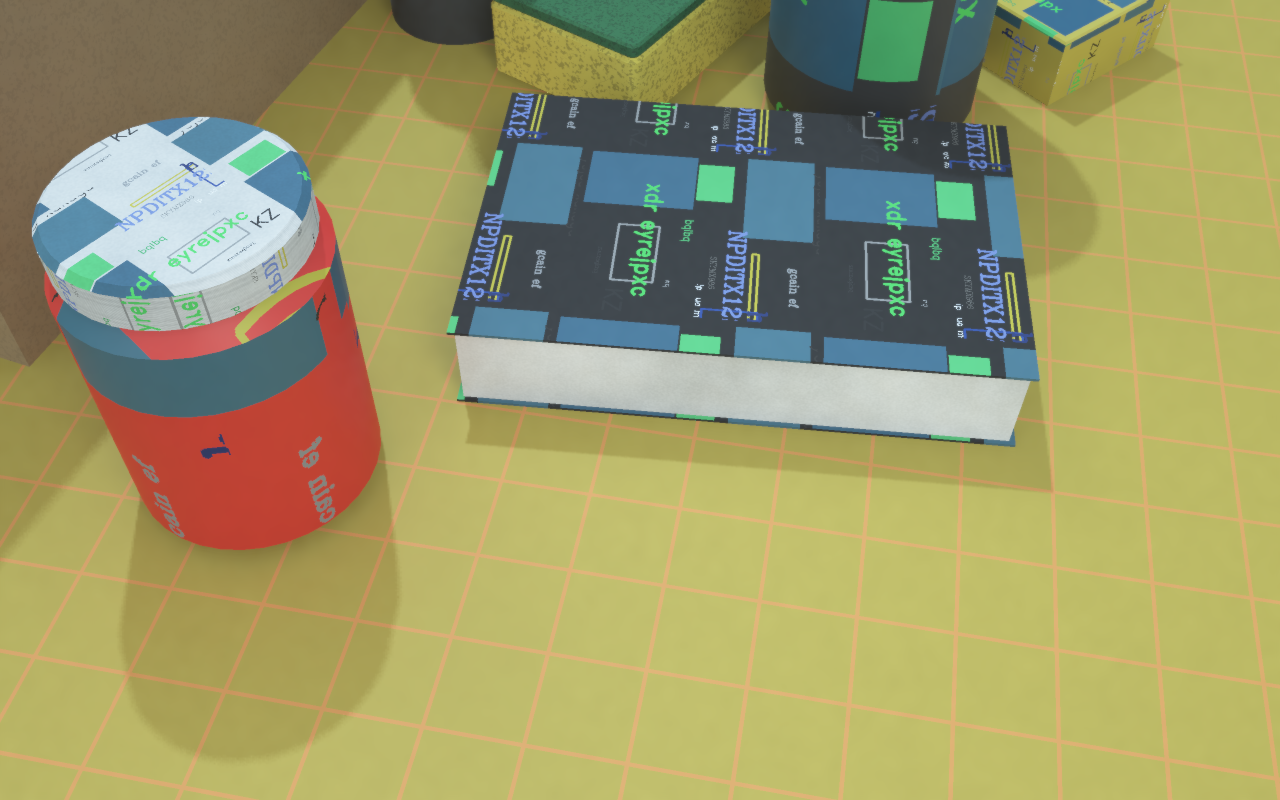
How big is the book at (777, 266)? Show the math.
Actual size ≈ 18.0 cm
Opposite edges: (471, 242), (1027, 287)
Apparent size = √((1027 − 471)² + (287 − 242)²) = 558 px
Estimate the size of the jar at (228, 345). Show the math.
Actual size ≈ 12.2 cm
Opposite edges: (127, 129), (315, 529)
Apparent size = √((315 − 127)² + (529 − 129)²) = 442 px
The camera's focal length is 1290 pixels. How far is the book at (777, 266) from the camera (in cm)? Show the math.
Depth = focal length × actual size / apparent size = 1290 × 18.0 / 558 = 41.6 cm
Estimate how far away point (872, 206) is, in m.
0.437
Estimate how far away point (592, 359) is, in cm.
40.3
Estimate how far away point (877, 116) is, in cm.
48.6
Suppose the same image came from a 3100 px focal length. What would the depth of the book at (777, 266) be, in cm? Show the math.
Depth = focal length × actual size / apparent size = 3100 × 18.0 / 558 = 100.0 cm
